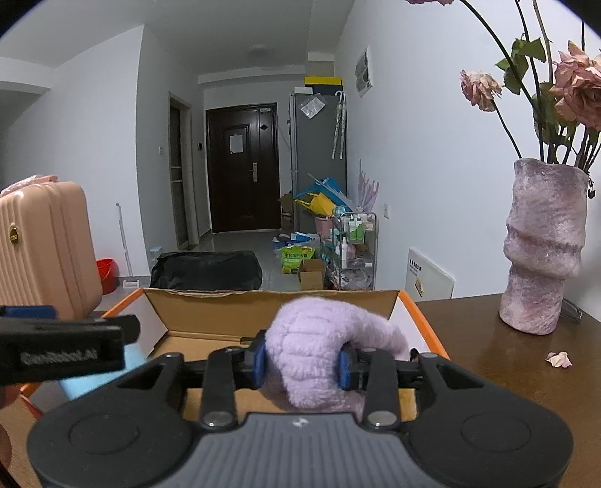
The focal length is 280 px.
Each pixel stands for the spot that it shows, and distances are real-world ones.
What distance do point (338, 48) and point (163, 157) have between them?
2334mm

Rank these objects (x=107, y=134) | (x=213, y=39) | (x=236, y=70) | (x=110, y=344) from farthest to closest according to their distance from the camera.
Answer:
(x=236, y=70), (x=213, y=39), (x=107, y=134), (x=110, y=344)

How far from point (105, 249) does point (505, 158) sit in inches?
122.73

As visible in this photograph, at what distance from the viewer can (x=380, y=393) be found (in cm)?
6.8

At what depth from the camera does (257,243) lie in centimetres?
390.6

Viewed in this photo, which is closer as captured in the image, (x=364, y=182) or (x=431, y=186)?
(x=431, y=186)

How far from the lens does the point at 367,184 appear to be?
78.00 inches

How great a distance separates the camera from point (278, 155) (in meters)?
4.249

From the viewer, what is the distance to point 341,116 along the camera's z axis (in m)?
2.473

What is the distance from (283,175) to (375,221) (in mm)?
2973

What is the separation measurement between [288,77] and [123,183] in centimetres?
311.0

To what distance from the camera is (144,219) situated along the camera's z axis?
2363mm

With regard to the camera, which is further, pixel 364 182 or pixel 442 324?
pixel 364 182

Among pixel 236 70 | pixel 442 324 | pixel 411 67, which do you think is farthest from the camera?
pixel 236 70

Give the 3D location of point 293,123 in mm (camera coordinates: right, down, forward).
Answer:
(-79, -1466, 2508)

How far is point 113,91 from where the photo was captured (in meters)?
1.798

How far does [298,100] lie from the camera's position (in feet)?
7.937

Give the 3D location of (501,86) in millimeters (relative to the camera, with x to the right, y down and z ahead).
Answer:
(280, -258, 249)

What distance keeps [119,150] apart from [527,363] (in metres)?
2.937

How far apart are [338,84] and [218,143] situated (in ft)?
7.894

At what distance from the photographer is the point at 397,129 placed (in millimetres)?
1309

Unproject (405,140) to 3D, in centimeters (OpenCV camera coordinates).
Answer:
(52.2, -65.6, 122.2)

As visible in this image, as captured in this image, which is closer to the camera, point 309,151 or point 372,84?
point 372,84
